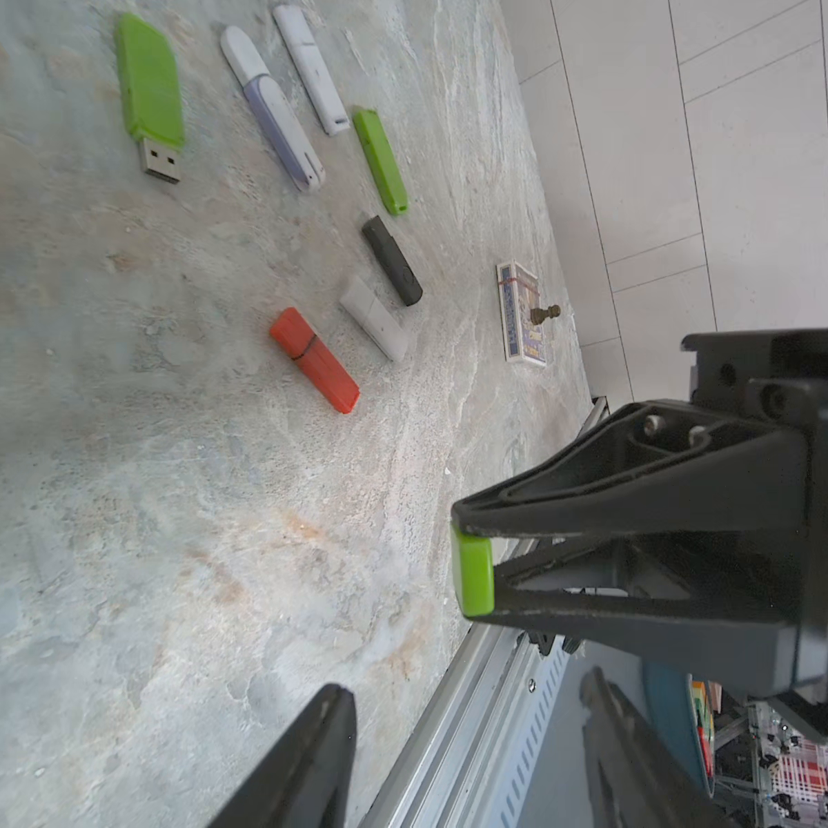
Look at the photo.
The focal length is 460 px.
**Tell me: is the green usb drive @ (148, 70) closer to or farther from the camera than the small printed box @ (516, 283)?**
Closer.

**Is the robot hand farther right than the small printed box @ (516, 283)?**
No.

**The green cover @ (470, 567) is staying where it is; to get the small printed box @ (516, 283) there, must it go farther from the camera or closer to it?**
Closer.

**The green usb drive is the destination. Which way should the green cover @ (470, 567) be pushed: left or right?**
Left.

